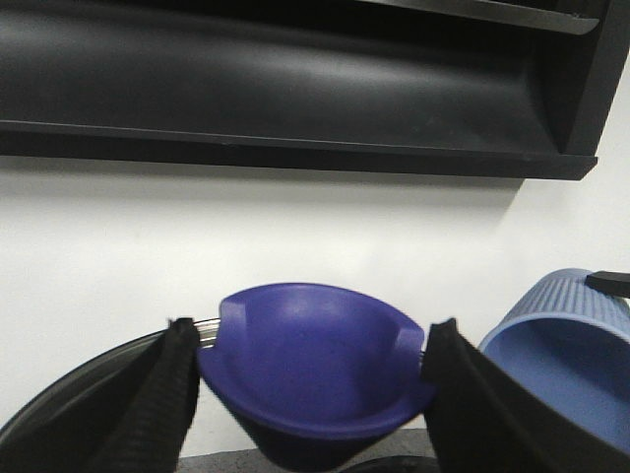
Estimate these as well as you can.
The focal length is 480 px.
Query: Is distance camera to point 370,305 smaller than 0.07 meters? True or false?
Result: False
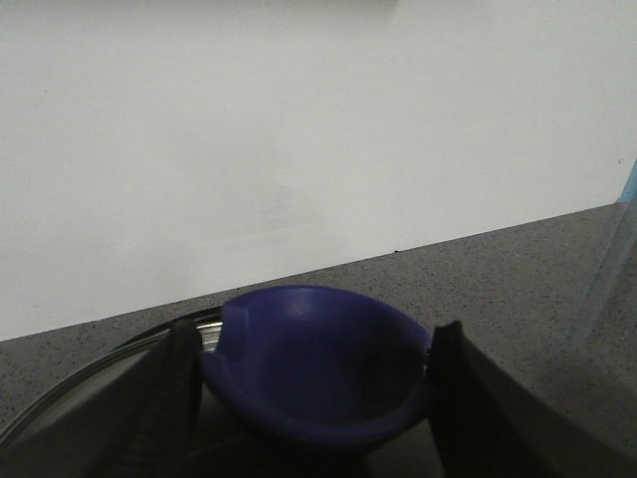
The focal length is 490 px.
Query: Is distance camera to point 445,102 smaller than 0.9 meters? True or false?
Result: True
